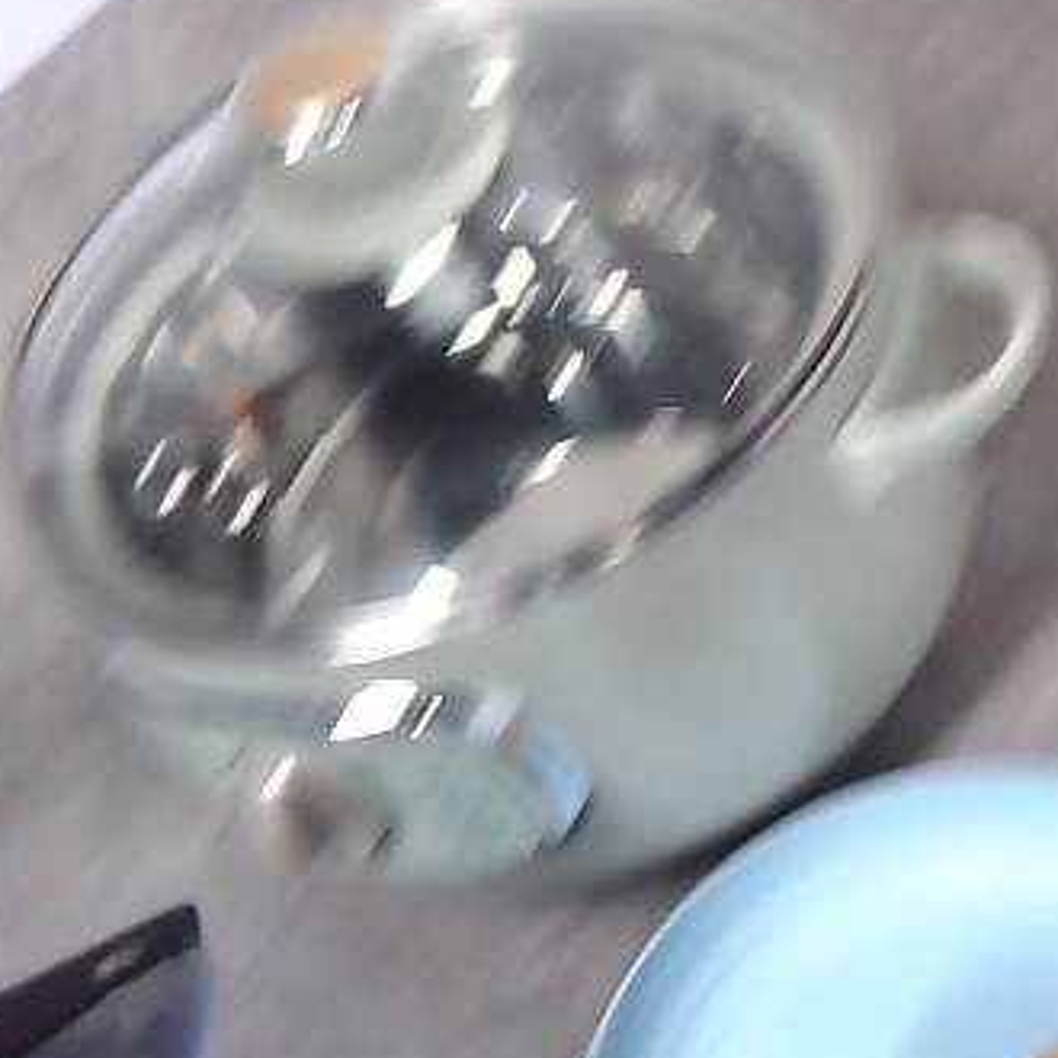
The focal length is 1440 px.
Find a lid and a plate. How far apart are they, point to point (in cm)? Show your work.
Lid: pixel (434, 190), depth ≈ 34.0 cm
Plate: pixel (892, 950), depth ≈ 37.0 cm
Gap in the image plane ≈ 21.6 cm
Depth gap = 37.0 − 34.0 = 3.0 cm
Straight-line distance = √(gap in the image plane² + depth gap²) = √(21.6² + 3.0²) = 21.8 cm
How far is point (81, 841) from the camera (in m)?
0.473
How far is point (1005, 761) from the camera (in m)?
0.399
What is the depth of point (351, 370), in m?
0.458
